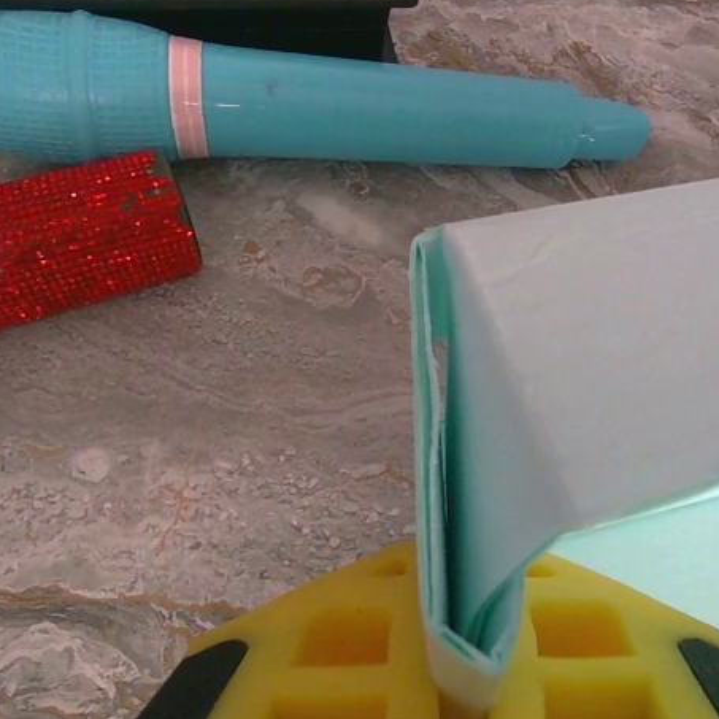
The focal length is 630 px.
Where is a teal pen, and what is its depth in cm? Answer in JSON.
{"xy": [46, 86], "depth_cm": 17.3}
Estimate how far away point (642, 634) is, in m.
0.064
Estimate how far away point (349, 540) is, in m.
0.199
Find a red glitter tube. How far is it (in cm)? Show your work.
Location: (46, 245)
Endpoints: (32, 176), (70, 309)
Size in pixels = √((70 − 32)² + (309 − 176)²) = 138 px
Physical size ≈ 3.8 cm
Depth = focal length × physical size / size in pixels = 630 × 3.8 / 138 = 17.3 cm
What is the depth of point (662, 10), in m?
0.297
